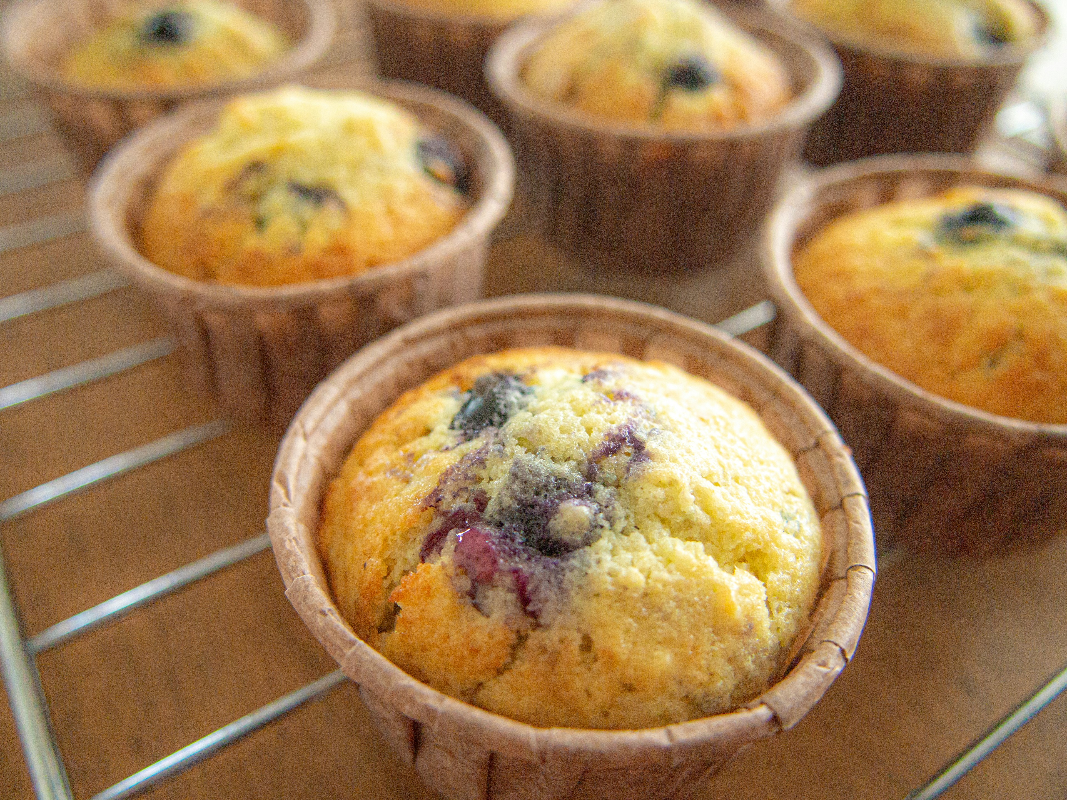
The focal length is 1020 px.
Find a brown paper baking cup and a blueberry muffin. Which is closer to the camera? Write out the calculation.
Brown paper baking cup: at (297, 316), depth ≈ 14.9 cm
Blueberry muffin: at (575, 539), depth ≈ 11.2 cm
Depths: 11.2 < 14.9
Answer: blueberry muffin
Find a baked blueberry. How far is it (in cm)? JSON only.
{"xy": [490, 403], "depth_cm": 12.8}
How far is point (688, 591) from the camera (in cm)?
11.1
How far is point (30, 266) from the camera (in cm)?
22.0
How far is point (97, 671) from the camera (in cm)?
14.6
